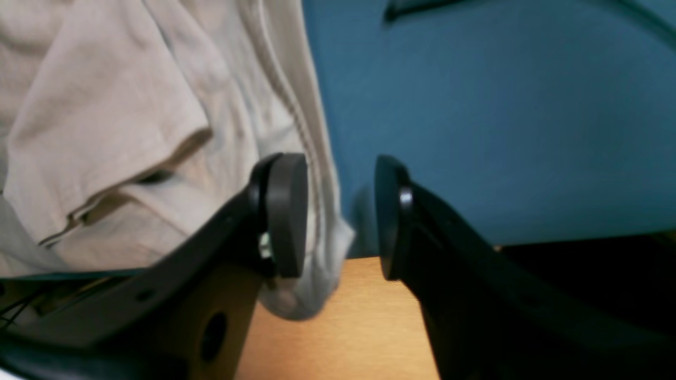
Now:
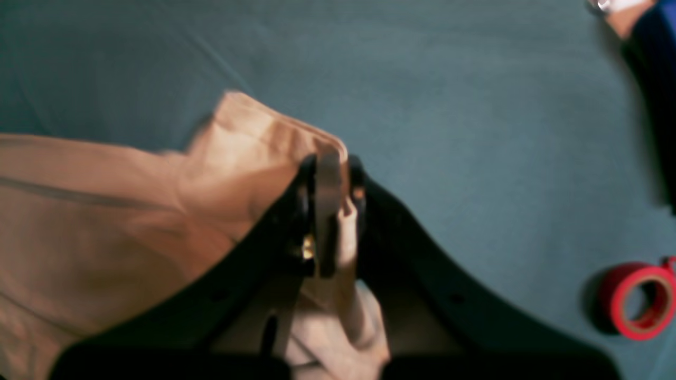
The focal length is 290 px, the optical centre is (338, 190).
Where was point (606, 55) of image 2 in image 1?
out of view
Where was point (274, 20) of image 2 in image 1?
out of view
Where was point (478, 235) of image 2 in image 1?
out of view
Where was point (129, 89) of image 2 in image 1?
out of view
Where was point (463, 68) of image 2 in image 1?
out of view
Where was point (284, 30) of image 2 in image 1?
out of view
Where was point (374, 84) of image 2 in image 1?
out of view
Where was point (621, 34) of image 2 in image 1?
out of view
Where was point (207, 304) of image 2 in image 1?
on the gripper
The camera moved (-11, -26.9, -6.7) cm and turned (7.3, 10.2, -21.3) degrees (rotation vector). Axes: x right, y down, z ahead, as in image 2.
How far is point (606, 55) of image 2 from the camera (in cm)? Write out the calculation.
Match in image 1: out of view, so can't triangulate
Estimated depth ≈ 17.2 cm
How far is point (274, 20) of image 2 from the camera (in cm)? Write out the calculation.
Match in image 1: out of view, so can't triangulate
Estimated depth ≈ 20.0 cm
